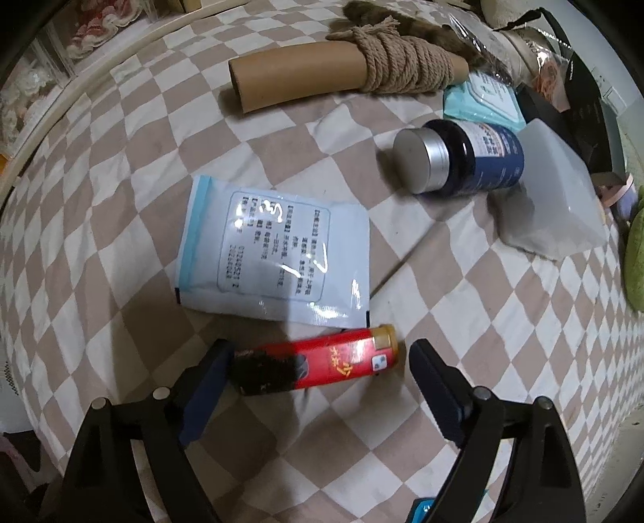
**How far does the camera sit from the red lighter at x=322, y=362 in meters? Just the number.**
0.11

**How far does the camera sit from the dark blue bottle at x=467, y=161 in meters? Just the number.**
0.11

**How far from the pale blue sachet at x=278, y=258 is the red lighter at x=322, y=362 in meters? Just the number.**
0.05

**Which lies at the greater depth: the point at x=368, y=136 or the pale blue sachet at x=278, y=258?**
point at x=368, y=136

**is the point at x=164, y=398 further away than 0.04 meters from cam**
Yes.

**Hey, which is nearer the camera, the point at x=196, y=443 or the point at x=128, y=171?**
point at x=196, y=443

